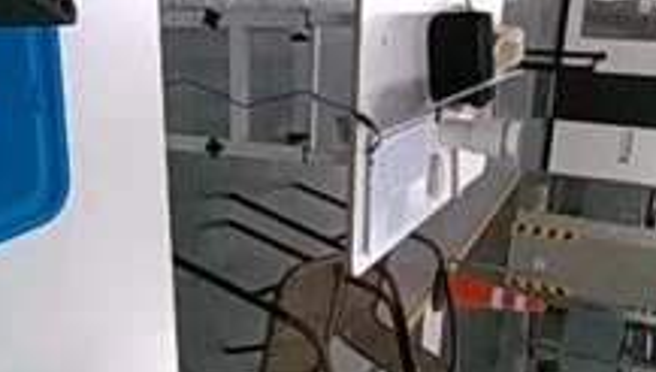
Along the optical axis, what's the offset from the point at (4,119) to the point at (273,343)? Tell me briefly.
123 cm behind.
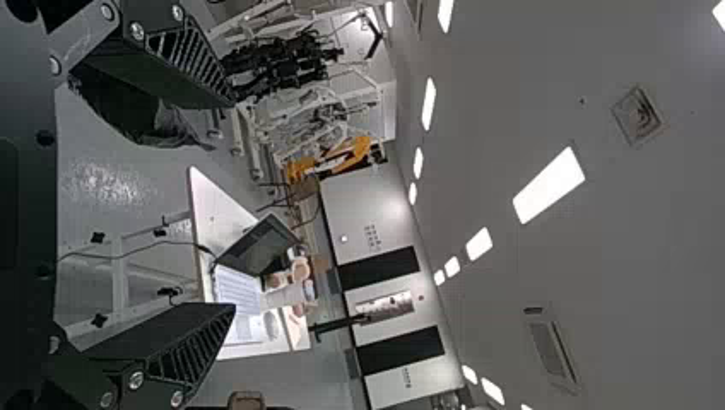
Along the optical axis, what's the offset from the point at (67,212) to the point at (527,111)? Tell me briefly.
151 cm behind.
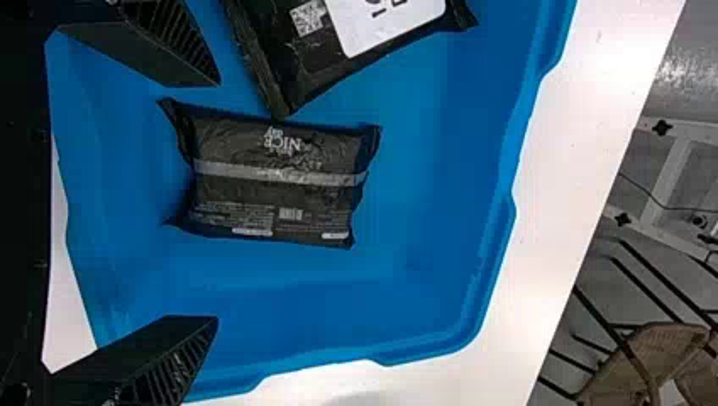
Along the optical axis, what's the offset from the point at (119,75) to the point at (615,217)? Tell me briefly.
88 cm behind.
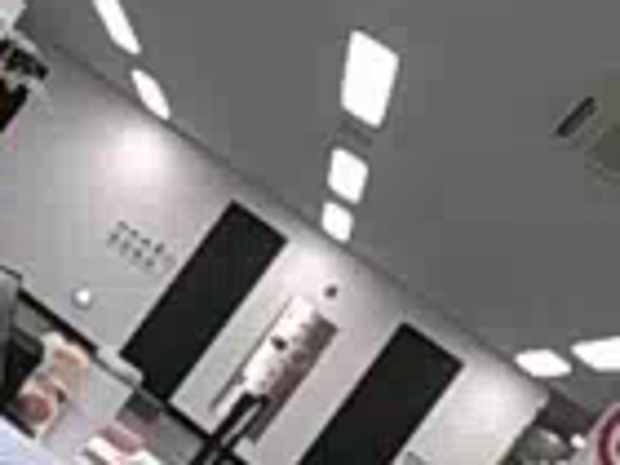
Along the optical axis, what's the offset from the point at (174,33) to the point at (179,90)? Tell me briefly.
124 cm behind.
